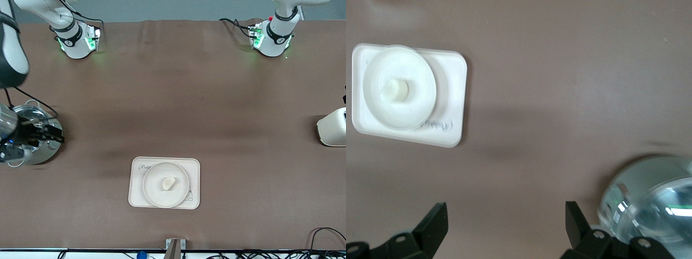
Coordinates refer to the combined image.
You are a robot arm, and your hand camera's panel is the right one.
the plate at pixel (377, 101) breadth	19.0 cm.
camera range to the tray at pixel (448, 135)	50.7 cm.
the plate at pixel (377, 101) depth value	52.8 cm.
